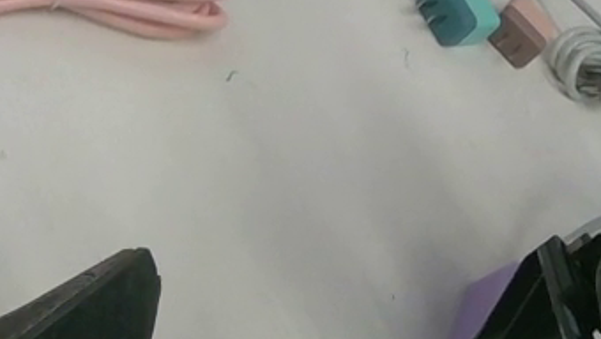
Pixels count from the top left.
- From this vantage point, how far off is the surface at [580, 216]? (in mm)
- 494 millimetres.
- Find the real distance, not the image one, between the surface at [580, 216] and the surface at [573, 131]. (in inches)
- 3.0 inches.
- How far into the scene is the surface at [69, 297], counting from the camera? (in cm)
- 11.8 centimetres.
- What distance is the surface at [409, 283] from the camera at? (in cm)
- 38.3 centimetres.
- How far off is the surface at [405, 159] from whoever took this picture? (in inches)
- 16.8 inches.
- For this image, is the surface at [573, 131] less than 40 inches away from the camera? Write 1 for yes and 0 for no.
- 1
